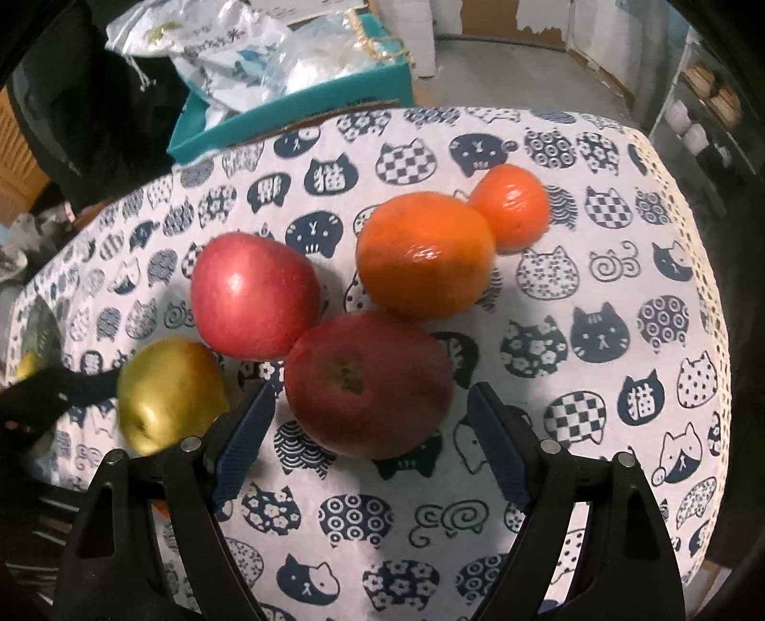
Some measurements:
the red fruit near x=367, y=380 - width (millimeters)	68
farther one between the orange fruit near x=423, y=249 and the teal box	teal box
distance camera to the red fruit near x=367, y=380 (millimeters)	103
